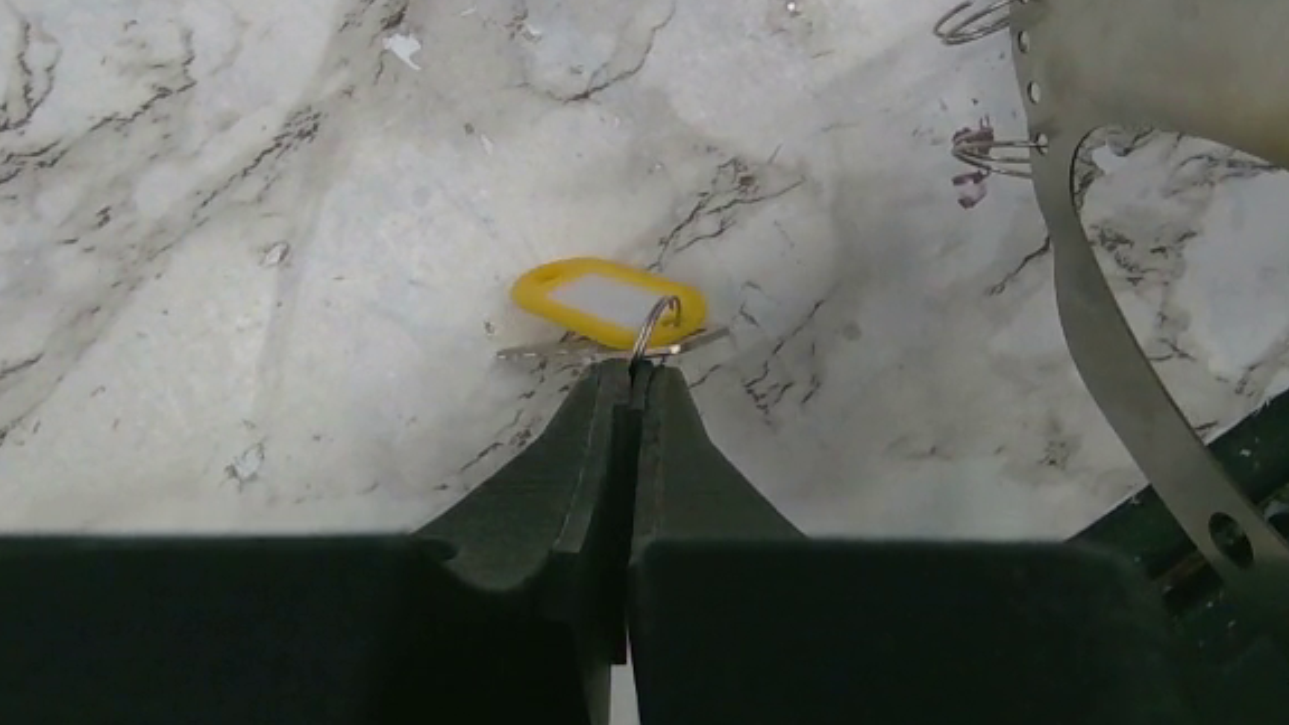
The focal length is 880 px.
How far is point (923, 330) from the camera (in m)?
0.203
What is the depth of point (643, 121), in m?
0.196
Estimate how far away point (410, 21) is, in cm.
19.1
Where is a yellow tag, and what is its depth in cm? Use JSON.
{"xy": [596, 298], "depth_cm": 18.5}
